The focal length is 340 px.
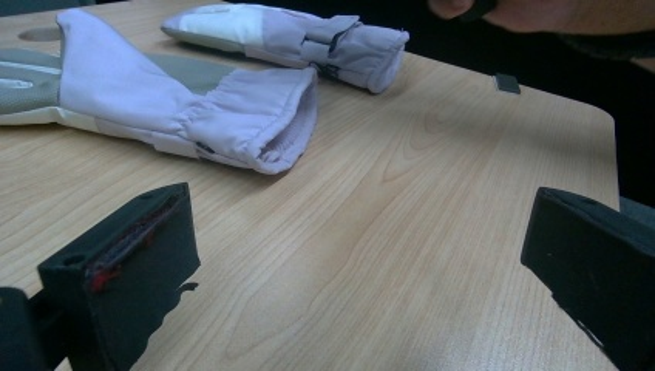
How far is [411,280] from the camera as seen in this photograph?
0.500ft

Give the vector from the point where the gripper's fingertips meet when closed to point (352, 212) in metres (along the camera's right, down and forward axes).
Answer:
(0.004, 0.007, 0.070)

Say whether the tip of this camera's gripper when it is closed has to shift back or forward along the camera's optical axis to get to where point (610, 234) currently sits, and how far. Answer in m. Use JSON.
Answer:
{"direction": "back", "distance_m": 0.049}

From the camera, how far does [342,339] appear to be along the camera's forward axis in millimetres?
128

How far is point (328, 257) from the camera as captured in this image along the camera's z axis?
0.520 ft

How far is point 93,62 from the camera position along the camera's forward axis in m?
0.205

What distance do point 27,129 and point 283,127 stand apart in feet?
0.562

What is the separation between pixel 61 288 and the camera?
0.054 m

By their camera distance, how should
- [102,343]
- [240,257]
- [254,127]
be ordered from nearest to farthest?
[102,343]
[240,257]
[254,127]

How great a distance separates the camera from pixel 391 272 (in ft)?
0.506

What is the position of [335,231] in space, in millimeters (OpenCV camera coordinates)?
(4, 23, 172)

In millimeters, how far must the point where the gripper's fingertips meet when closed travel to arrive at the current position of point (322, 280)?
50

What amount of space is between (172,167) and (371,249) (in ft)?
0.414

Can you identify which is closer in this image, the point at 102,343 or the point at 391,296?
the point at 102,343

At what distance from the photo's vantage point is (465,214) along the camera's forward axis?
0.191 m

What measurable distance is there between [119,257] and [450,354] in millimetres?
119

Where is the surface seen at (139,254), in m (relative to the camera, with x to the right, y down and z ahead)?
(-0.037, 0.014, 0.066)

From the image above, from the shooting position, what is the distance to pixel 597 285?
0.221 ft

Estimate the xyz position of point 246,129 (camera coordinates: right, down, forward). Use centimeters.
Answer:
(-4.5, -3.1, 18.5)

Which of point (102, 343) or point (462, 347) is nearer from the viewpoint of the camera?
point (102, 343)

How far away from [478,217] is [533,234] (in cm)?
11.1

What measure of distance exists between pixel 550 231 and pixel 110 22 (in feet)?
1.625

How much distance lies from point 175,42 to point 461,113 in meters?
0.304

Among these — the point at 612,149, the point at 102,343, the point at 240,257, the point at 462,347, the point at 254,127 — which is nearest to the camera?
the point at 102,343

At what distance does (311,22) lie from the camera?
0.312m

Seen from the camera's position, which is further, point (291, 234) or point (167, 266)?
point (291, 234)

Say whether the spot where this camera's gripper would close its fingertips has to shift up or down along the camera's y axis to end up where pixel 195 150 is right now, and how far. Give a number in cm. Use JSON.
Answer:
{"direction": "up", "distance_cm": 2.8}
